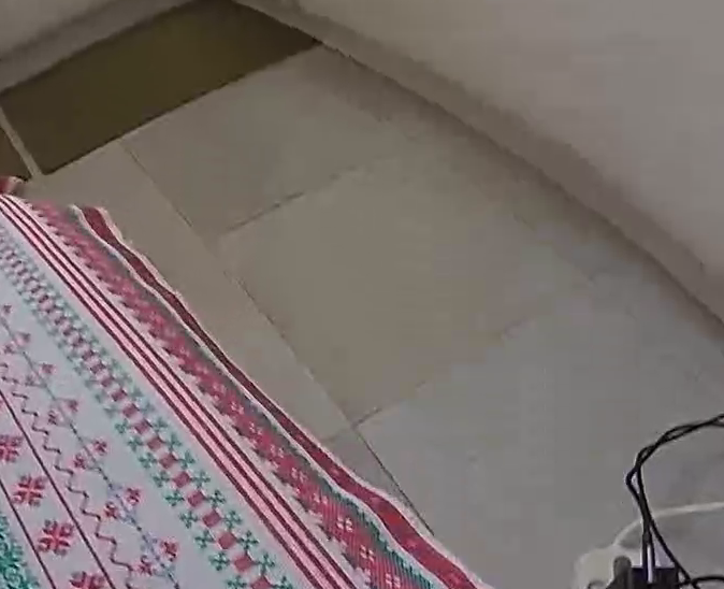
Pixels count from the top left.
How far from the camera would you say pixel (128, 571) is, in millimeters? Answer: 225 millimeters
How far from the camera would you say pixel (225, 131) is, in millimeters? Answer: 907 millimeters
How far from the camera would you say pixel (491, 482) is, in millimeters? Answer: 526 millimeters
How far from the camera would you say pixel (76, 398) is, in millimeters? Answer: 284 millimeters
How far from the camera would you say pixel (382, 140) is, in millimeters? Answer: 856 millimeters
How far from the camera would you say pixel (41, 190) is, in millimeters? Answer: 877 millimeters
